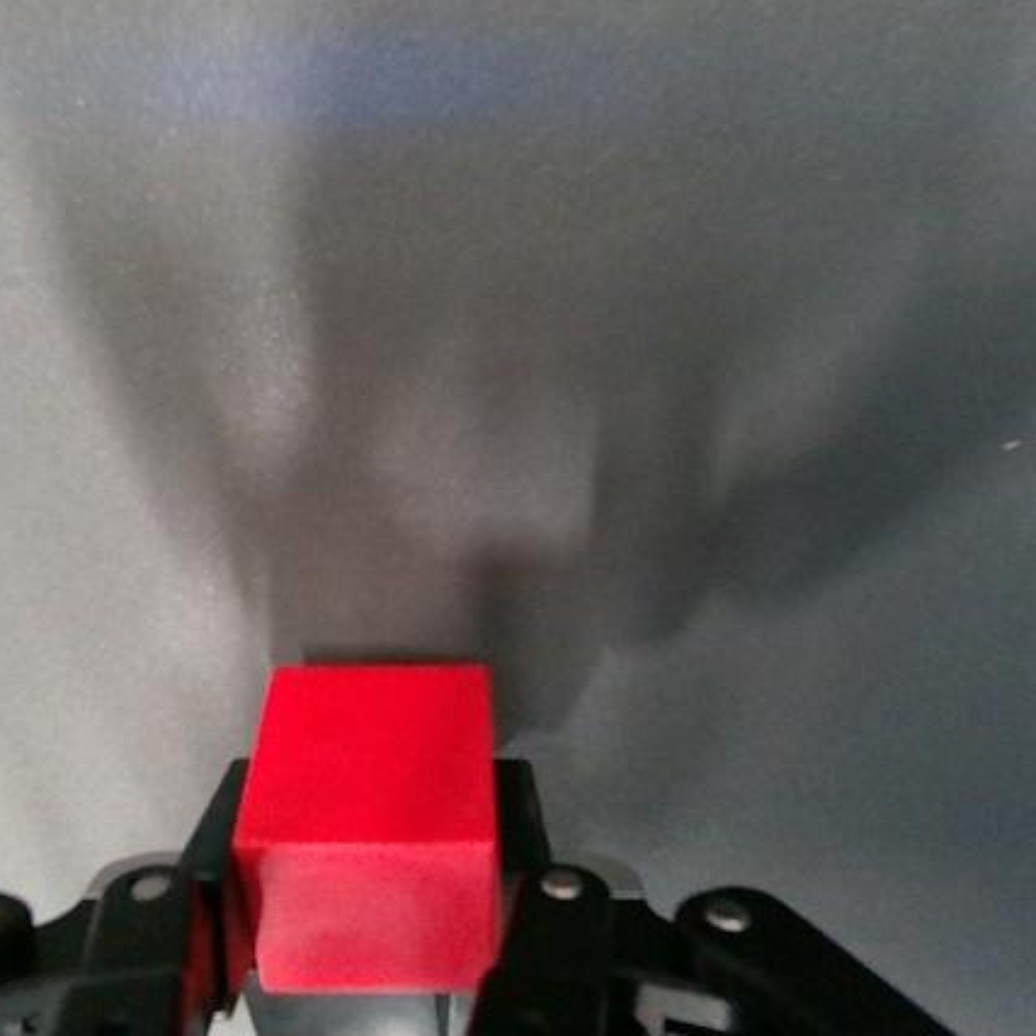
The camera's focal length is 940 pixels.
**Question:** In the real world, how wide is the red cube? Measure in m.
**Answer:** Just about 0.035 meters.

